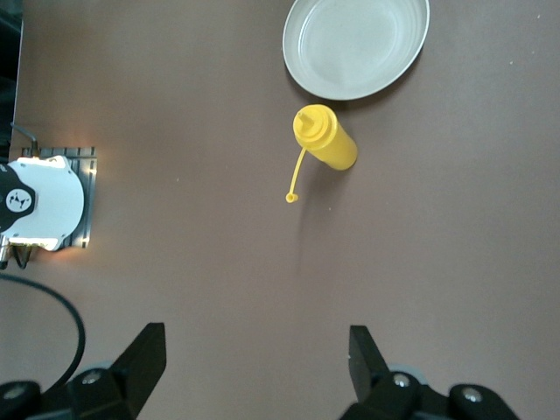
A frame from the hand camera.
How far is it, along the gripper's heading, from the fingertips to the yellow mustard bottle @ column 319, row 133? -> 198 millimeters
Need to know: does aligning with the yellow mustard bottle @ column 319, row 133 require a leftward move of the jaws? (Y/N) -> N
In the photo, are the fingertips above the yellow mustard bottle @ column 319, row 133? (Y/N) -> N
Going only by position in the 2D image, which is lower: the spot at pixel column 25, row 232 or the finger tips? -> the finger tips
